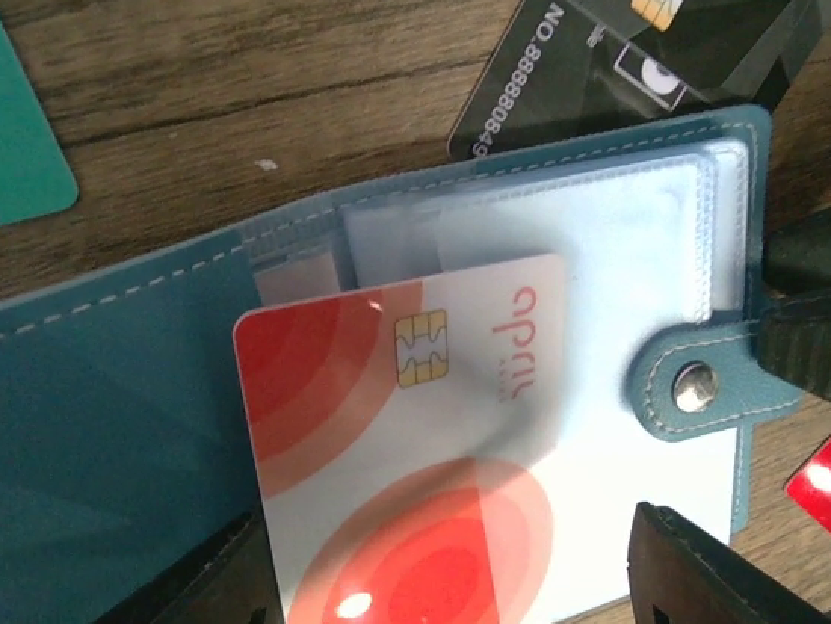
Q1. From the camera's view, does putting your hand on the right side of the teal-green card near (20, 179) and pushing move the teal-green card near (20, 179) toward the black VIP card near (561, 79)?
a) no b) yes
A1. a

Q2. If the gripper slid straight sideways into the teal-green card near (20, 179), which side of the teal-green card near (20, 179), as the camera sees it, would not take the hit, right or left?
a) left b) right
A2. a

